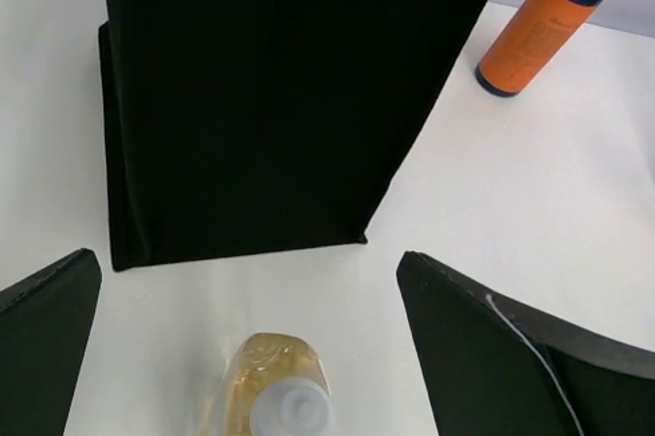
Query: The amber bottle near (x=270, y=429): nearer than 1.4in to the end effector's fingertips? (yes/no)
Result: no
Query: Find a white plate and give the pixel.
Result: no white plate in view
